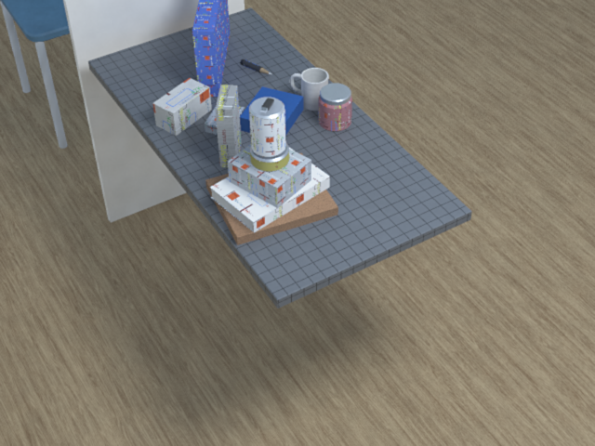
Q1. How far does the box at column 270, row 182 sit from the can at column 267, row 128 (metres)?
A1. Roughly 0.12 m in a straight line.

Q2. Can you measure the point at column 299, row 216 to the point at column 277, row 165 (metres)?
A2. 0.13 m

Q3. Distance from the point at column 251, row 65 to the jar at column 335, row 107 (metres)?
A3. Best guess: 0.35 m.

